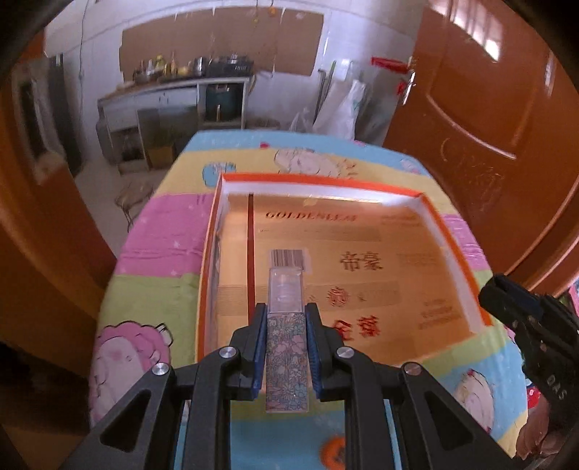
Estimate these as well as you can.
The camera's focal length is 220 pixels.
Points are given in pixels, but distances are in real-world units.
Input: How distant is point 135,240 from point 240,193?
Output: Around 140 mm
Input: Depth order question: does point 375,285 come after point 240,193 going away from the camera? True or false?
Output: False
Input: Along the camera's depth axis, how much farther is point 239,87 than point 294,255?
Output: Around 981 mm
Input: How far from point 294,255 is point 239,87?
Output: Around 1545 mm
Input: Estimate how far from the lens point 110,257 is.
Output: Around 185 mm
